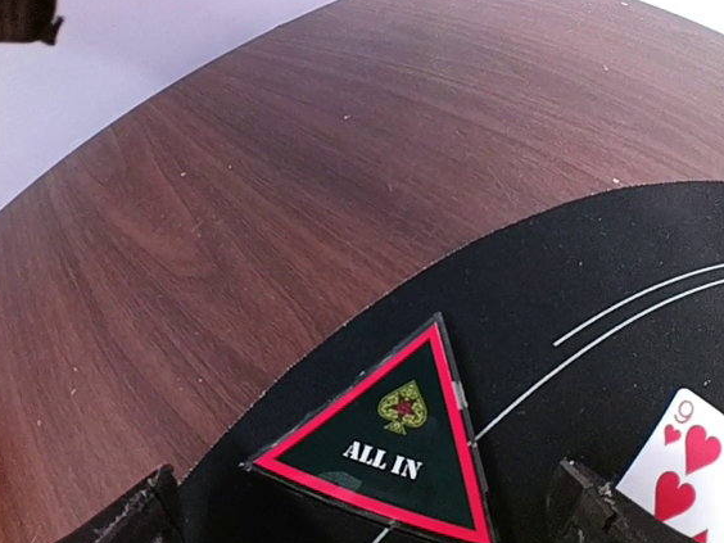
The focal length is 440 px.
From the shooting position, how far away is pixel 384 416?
114 millimetres

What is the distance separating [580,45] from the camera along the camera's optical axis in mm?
237

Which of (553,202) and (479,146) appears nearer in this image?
(553,202)

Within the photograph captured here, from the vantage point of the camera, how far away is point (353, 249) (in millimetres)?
155

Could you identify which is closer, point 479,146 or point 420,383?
point 420,383

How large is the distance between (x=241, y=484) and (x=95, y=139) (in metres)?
0.247

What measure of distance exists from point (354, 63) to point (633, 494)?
25.4cm

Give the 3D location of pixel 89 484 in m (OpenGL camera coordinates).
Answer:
(-0.089, -0.070, -0.111)

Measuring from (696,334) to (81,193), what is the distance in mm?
290

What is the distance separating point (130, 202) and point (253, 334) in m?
0.110

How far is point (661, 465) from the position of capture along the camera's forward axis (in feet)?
0.301

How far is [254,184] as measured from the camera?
0.610 feet

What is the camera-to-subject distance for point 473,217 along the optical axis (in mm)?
157

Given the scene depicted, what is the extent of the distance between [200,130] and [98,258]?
0.093 m

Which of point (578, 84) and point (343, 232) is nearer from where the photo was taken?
point (343, 232)

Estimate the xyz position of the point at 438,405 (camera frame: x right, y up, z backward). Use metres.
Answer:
(0.021, -0.036, -0.114)

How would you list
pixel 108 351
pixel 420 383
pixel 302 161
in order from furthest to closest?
pixel 302 161 > pixel 108 351 > pixel 420 383

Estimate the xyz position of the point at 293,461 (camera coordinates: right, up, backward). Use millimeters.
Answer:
(-18, -51, -109)

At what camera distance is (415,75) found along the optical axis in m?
0.226

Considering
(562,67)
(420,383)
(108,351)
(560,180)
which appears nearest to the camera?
(420,383)

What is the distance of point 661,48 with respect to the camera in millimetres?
233

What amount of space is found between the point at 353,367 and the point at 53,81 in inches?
11.09

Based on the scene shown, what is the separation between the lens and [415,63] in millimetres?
235
